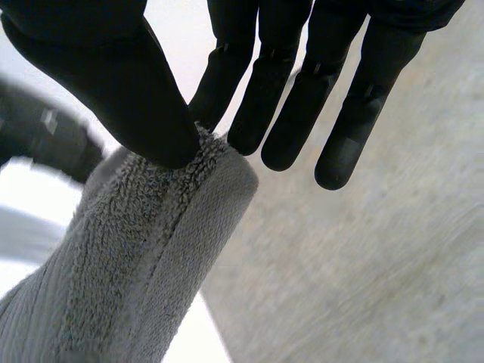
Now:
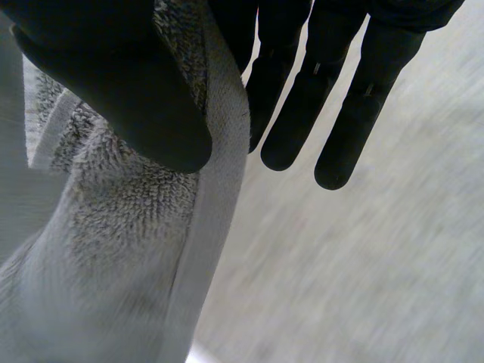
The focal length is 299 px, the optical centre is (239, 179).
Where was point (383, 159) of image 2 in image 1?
out of view
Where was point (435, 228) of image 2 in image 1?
out of view
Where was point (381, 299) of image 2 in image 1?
out of view
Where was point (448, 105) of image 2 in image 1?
out of view
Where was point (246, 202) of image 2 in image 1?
[357, 339]
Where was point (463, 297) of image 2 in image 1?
out of view
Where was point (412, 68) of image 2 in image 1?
out of view
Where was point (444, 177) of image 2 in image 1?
out of view
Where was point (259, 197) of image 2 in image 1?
[371, 341]
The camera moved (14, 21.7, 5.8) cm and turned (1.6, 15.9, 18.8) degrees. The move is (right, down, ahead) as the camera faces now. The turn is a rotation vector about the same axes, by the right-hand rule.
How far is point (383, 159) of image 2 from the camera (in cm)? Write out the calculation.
Match in image 1: out of view, so can't triangulate
Depth ~ 48.0 cm
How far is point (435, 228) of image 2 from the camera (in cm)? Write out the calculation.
Match in image 1: out of view, so can't triangulate
Depth ~ 43.2 cm
